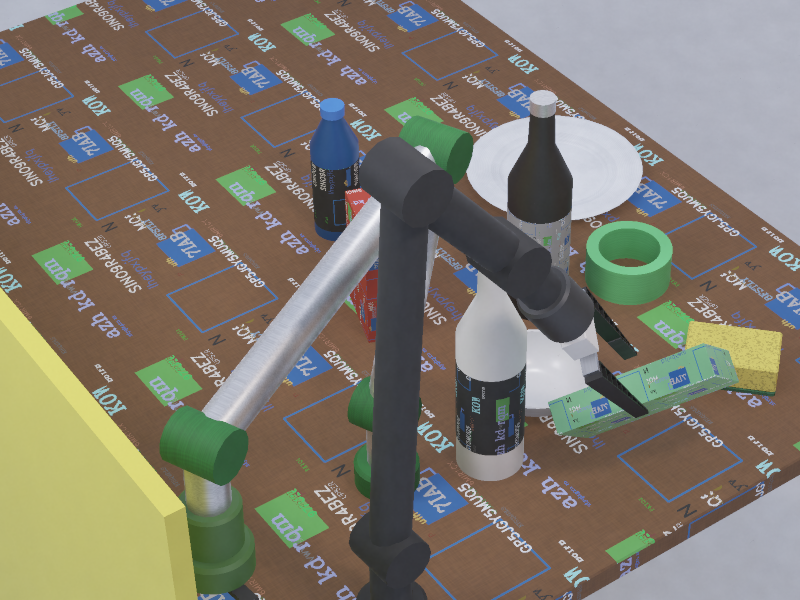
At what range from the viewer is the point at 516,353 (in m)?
2.046

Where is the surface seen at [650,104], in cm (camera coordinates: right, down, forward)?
(53.2, -41.5, 413.6)

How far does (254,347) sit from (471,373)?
32.5 cm

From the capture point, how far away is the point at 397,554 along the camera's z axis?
6.207 ft

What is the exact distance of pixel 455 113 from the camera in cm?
269.4

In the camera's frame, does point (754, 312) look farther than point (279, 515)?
Yes

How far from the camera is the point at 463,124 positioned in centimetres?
267.4

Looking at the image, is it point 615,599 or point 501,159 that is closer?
point 501,159

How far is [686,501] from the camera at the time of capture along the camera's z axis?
6.978 feet

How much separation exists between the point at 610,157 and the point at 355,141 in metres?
0.381

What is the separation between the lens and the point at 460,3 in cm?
291.0

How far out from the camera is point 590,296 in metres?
2.008

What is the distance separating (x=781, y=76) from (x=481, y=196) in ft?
6.100

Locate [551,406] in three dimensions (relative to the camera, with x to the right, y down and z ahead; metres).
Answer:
(0.161, 0.113, 2.073)

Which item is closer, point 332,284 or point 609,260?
point 332,284

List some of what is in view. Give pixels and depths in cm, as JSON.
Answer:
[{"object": "box", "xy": [648, 389], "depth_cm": 202.8}]

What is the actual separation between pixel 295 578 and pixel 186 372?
1.160 ft

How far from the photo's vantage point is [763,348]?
2.253 metres
